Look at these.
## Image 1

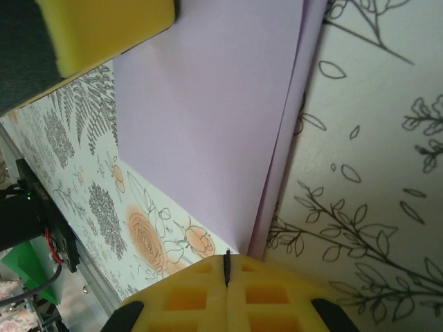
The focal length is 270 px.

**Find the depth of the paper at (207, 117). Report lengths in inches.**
About 3.5 inches.

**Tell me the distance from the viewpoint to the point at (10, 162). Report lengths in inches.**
About 20.1 inches.

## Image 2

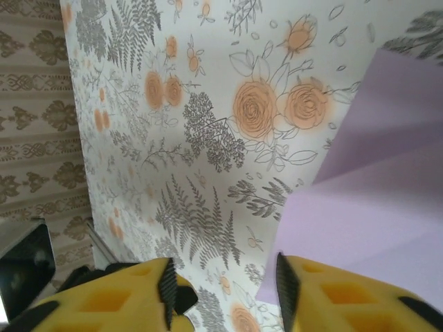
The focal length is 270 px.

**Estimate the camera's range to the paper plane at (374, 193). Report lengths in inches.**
About 5.4 inches.

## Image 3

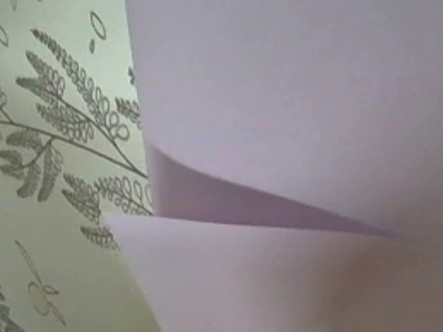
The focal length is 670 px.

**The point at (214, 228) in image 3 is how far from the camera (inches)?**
About 3.6 inches.

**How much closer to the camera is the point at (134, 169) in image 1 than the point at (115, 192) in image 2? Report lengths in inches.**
12.5 inches.

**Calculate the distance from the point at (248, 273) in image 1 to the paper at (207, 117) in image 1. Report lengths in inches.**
About 2.0 inches.

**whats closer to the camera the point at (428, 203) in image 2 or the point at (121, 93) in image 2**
The point at (428, 203) in image 2.

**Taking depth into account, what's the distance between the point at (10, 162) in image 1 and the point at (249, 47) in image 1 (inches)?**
About 23.8 inches.

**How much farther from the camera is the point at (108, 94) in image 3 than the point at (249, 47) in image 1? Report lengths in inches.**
1.4 inches.

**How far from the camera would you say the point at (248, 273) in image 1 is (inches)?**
About 3.0 inches.

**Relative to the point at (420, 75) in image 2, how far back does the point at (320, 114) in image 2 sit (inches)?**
About 1.5 inches.

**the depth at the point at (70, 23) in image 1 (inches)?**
About 2.5 inches.

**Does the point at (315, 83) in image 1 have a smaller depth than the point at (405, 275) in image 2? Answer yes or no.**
Yes.

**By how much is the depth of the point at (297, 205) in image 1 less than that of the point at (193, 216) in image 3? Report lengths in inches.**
0.8 inches.

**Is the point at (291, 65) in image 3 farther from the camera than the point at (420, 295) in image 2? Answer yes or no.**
No.

